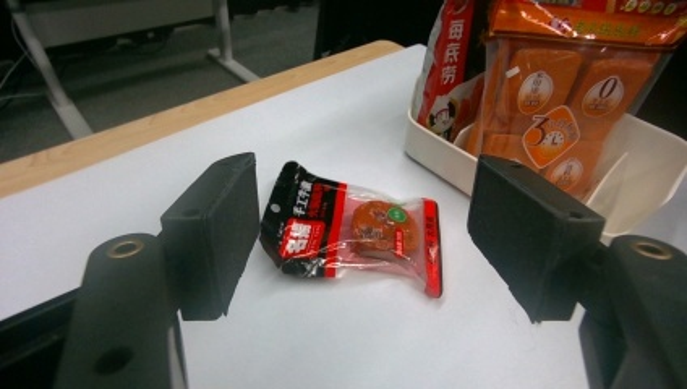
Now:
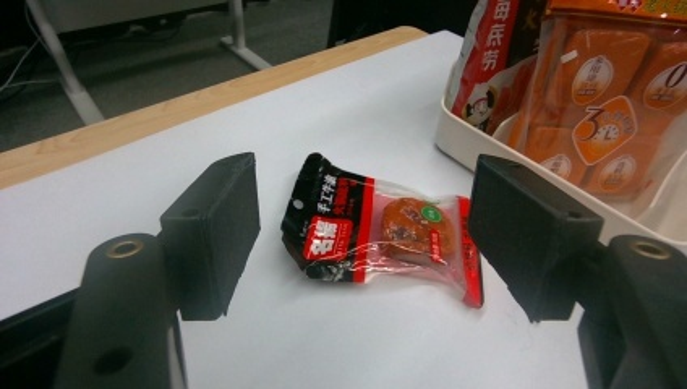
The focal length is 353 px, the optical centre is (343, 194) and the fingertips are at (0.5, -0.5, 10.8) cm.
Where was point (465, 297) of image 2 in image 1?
[426, 288]
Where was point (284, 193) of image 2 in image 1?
[263, 198]
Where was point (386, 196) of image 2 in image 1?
[356, 200]
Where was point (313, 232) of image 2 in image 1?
[289, 232]
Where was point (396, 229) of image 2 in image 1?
[364, 229]
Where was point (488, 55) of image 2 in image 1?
[447, 71]
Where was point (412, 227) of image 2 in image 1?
[379, 227]
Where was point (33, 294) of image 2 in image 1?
[29, 296]
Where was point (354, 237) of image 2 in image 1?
[325, 236]
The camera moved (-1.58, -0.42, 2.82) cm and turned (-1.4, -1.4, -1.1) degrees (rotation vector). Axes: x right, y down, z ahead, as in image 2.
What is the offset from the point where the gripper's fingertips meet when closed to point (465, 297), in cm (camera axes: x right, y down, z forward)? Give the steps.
In image 1: (426, 288)
Lens distortion: small
Corrected for the turn = (426, 288) rotated by (1.4, 1.4, 1.1) degrees = (433, 281)
Disparity in x = 433 - 465 = -32 px
Pixels from centre = 433 - 343 = 90 px
Depth = (focal length * move right - pixels from centre * move ahead) / disparity = (353 * (-1.58) - 90 * 2.82) / (-32) = (-557.74 - 253.8) / (-32) = -811.54 / (-32) = 25.4 cm
Right of the camera = (x - centre x) * depth / focal length = (465 - 343) * 25.4 / 353 = 8.8 cm
Down from the camera = (y - centre y) * depth / focal length = (297 - 194) * 25.4 / 353 = 7.4 cm
From the fingertips = (right, down, depth) - fingertips = (8.8, 7.4, 25.4) - (0.5, -0.5, 10.8) = (8.3, 7.9, 14.6) cm
Between the fingers? no
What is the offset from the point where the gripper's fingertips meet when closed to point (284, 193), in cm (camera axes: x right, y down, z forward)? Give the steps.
In image 1: (263, 198)
Lens distortion: small
Corrected for the turn = (263, 198) rotated by (1.4, 1.4, 1.1) degrees = (272, 188)
Disparity in x = 272 - 284 = -12 px
Pixels from centre = 272 - 343 = -71 px
Depth = (focal length * move right - pixels from centre * move ahead) / disparity = (353 * (-1.58) - (-71) * 2.82) / (-12) = (-557.74 - (-200.22)) / (-12) = -357.52 / (-12) = 29.8 cm
Right of the camera = (x - centre x) * depth / focal length = (284 - 343) * 29.8 / 353 = -5.0 cm
Down from the camera = (y - centre y) * depth / focal length = (193 - 194) * 29.8 / 353 = -0.1 cm
From the fingertips = (right, down, depth) - fingertips = (-5.0, -0.1, 29.8) - (0.5, -0.5, 10.8) = (-5.5, 0.4, 19.0) cm
Between the fingers? no
